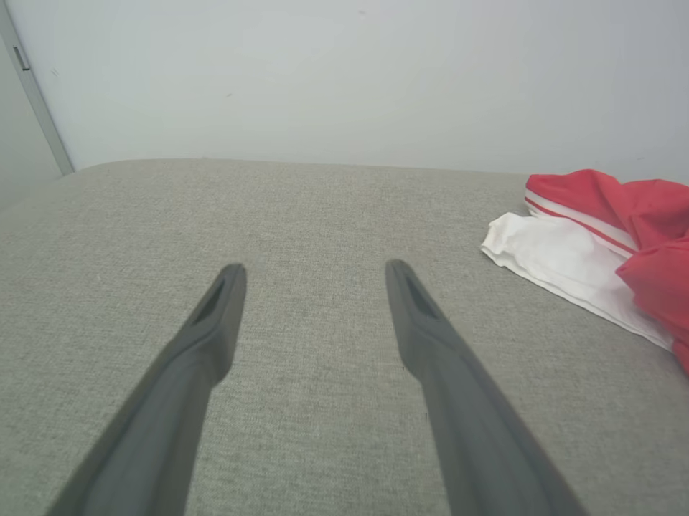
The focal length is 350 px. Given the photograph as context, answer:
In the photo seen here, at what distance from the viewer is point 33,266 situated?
0.257 metres

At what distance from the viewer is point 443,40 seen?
49.3 cm

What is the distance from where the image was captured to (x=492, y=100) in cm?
53.6

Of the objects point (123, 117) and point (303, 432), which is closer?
point (303, 432)

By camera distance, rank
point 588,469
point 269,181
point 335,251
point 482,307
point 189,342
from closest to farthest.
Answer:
point 189,342 → point 588,469 → point 482,307 → point 335,251 → point 269,181

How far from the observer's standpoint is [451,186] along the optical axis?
1.270 feet

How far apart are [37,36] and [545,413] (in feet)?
2.677

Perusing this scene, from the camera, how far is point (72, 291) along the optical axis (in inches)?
9.24

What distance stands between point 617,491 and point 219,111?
644 millimetres

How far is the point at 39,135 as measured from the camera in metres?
0.576

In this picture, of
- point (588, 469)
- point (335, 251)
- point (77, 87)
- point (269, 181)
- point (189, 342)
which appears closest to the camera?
point (189, 342)

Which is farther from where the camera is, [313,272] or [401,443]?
[313,272]

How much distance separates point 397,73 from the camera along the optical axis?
522mm

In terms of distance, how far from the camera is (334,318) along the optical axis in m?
0.222

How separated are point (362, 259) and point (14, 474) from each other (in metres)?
0.227

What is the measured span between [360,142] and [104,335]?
1.593 ft

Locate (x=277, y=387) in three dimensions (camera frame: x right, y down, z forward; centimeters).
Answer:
(-3.6, 6.9, 18.7)

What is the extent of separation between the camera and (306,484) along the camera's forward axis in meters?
0.155

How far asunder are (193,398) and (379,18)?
0.559m

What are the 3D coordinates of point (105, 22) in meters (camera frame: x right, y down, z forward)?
(-0.371, -0.366, 0.498)

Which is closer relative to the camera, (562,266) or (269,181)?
(562,266)

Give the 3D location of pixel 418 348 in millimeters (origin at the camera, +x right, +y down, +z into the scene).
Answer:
(16, 21, 80)

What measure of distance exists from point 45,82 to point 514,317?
790 millimetres
